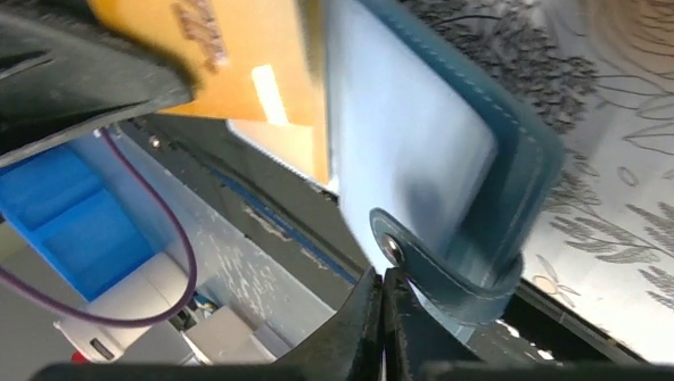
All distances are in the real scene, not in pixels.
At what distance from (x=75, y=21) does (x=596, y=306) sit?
0.552ft

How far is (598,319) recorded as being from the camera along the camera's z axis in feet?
0.484

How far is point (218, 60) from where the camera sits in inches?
5.39

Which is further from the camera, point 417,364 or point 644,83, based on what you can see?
point 644,83

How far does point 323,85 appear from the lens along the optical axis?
6.27 inches

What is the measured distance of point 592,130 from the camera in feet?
0.363

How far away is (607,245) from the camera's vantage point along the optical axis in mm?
128

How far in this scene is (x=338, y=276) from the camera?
0.277 meters

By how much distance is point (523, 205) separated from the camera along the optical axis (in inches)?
4.16

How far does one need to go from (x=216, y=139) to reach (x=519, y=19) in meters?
0.217

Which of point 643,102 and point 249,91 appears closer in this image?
point 643,102

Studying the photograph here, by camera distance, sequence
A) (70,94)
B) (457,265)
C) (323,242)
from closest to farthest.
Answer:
(457,265) < (70,94) < (323,242)

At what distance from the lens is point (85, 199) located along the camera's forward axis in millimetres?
690

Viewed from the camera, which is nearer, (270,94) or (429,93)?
(429,93)

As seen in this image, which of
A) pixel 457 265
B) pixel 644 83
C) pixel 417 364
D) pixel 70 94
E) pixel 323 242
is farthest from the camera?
pixel 323 242

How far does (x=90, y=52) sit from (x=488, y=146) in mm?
107

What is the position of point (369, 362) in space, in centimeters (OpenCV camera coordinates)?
(0.5, 2.7, 7.7)

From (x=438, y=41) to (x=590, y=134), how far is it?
42mm

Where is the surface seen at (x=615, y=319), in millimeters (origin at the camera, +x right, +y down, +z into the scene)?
(86, 40, 142)

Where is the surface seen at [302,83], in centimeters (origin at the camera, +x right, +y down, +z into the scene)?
(-0.9, -2.9, 13.6)

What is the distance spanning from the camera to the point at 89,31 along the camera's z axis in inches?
5.34

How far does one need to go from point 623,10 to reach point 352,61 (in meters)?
0.070
